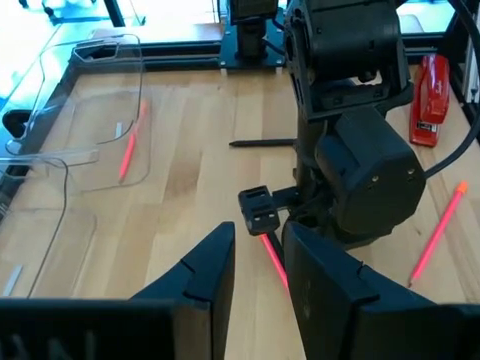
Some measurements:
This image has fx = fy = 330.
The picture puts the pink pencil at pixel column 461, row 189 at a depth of 17.2 inches.
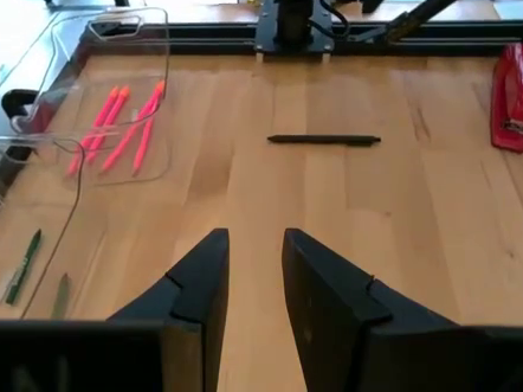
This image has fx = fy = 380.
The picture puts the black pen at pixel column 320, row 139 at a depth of 19.8 inches.
